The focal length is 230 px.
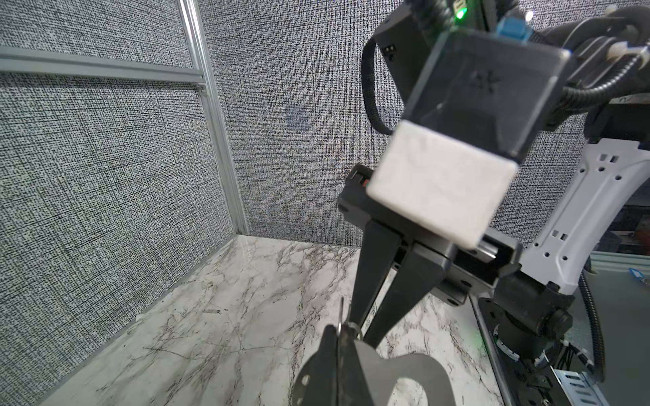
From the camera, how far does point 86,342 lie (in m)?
0.445

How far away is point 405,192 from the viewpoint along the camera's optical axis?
0.058 metres

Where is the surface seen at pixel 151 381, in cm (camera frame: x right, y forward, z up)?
(-31.3, 38.6, -27.4)

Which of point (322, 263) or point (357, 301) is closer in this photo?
point (357, 301)

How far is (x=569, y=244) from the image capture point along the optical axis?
1.001 feet

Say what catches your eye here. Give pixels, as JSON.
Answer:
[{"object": "keyring", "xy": [387, 365]}]

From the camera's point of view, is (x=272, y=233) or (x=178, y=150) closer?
(x=178, y=150)

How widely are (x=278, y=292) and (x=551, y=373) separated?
1.683 ft

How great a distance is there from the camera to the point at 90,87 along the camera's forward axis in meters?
0.434

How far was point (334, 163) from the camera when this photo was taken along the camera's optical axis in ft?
2.224

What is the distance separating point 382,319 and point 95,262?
618mm

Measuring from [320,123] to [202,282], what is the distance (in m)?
0.511

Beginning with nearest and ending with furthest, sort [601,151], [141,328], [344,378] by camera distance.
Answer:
1. [344,378]
2. [601,151]
3. [141,328]

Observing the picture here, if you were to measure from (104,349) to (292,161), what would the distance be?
1.895 ft

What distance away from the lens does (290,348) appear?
423 millimetres

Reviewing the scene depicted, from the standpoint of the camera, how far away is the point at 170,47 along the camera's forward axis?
22.47 inches

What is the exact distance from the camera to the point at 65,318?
0.422 meters

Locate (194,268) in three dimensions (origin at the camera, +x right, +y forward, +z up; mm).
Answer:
(-400, 646, -159)
